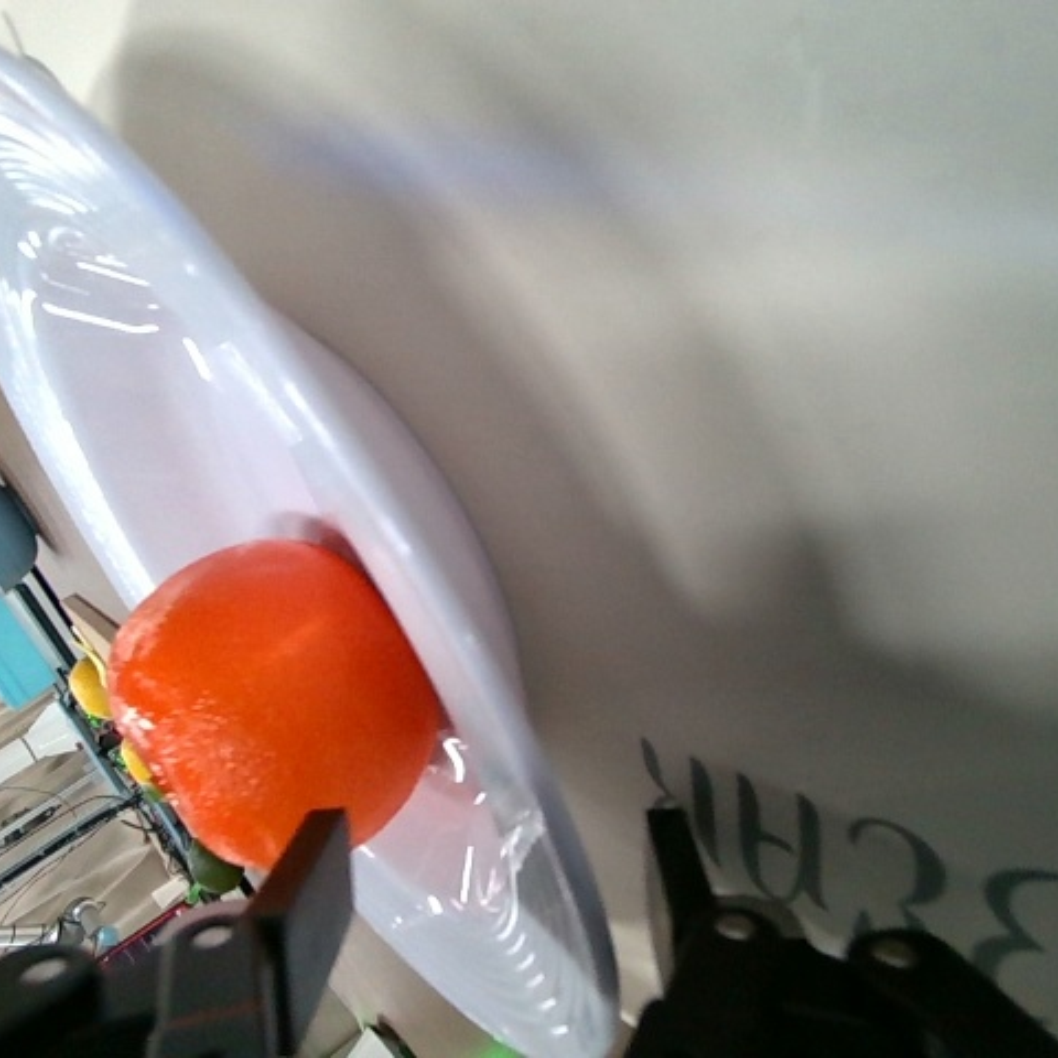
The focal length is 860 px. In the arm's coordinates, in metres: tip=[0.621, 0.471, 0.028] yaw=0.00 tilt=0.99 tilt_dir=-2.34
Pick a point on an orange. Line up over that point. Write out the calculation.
Orange: at (274, 699)
Spot straight below the gripper: (584, 769)
Gap right in the picture ≈ -0.047 m
Gap up in the picture ≈ 0.015 m
Picture right, in the arm's axes = (cos(yaw), sin(yaw)) = (cos(0.00), sin(0.00)) = (1.000, 0.000)
Picture up, in the arm's axes = (-sin(yaw), cos(yaw)) = (0.000, 1.000)
Move = gap right · picture right + gap up · picture up = -0.047 · (1.000, 0.000) + 0.015 · (0.000, 1.000) = (-0.047, 0.015) m
Target = tip + move = (0.621, 0.471) + (-0.047, 0.015) = (0.574, 0.486) m
Length of the move = √((-0.047)² + 0.015²) = 0.049 m
Already lined up (within 0.02 m)? 0.049 ≥ 0.02, so no
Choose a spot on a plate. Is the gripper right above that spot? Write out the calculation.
Plate: at (190, 428)
Spot straight below the gripper: (584, 769)
Gap right in the picture ≈ -0.132 m
Gap up in the picture ≈ 0.023 m
Picture right, in the arm's axes = (cos(yaw), sin(yaw)) = (cos(0.00), sin(0.00)) = (1.000, 0.000)
Picture up, in the arm's axes = (-sin(yaw), cos(yaw)) = (0.000, 1.000)
Move = gap right · picture right + gap up · picture up = -0.132 · (1.000, 0.000) + 0.023 · (0.000, 1.000) = (-0.132, 0.023) m
Target = tip + move = (0.621, 0.471) + (-0.132, 0.023) = (0.489, 0.494) m
Length of the move = √((-0.132)² + 0.023²) = 0.134 m
Lined up (within 0.02 m)? 0.134 ≥ 0.02, so no
